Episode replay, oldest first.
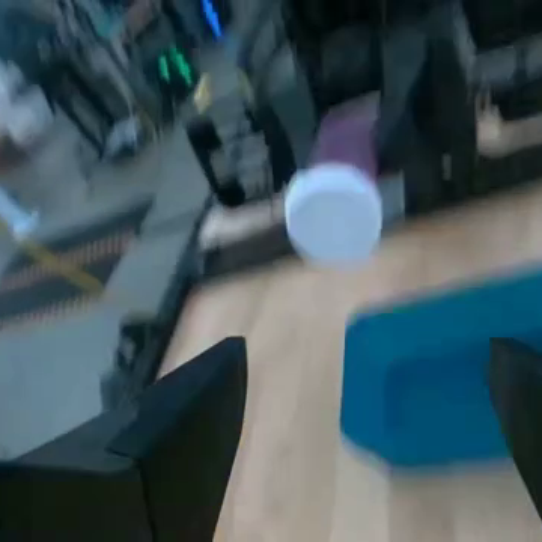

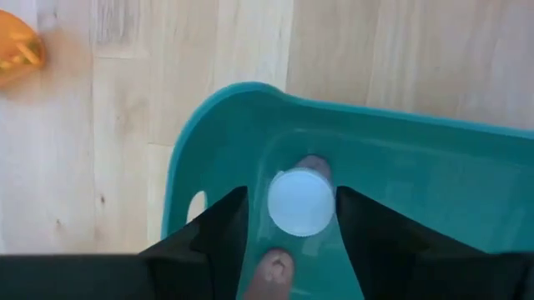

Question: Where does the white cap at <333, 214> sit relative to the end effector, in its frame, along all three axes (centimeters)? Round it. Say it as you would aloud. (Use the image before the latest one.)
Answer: one centimetre to the left; three centimetres up; three centimetres forward

